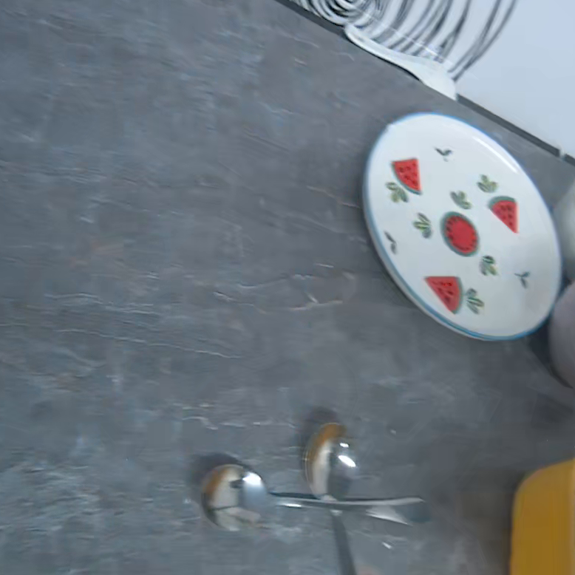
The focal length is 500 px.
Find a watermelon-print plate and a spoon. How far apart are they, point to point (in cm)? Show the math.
Watermelon-print plate: pixel (459, 215), depth: about 44.4 cm
Spoon: pixel (237, 501), depth: about 30.0 cm
Offset in the image plane: about 26.7 cm
Depth offset = 44.4 - 30.0 = 14.4 cm
Distance = sqrt(offset in the image plane^2 + depth offset^2) = sqrt(26.7^2 + 14.4^2) = 30.3 cm
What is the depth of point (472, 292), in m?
0.420
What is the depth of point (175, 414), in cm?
30.5
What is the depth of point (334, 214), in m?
0.403
